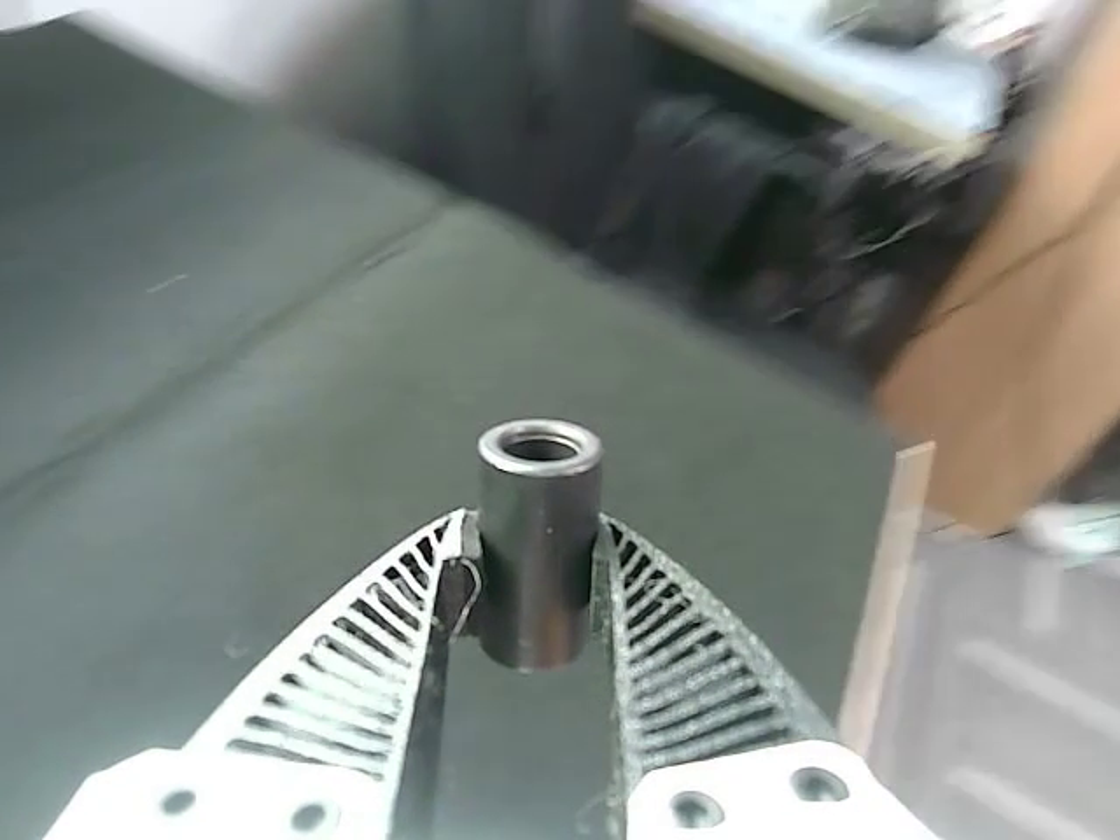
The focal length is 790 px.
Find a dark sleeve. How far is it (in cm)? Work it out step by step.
Position in the image: (539, 482)
Endpoints: (525, 671), (543, 419)
Span in the image = sqrt((543 - 525)^2 + (671 - 419)^2) = 253 px
Actual span ≈ 4.1 cm
Depth = focal length * actual span / span in the image = 790 * 4.1 / 253 = 12.8 cm
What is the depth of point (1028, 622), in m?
1.263
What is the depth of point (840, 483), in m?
0.397
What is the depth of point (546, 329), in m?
0.428
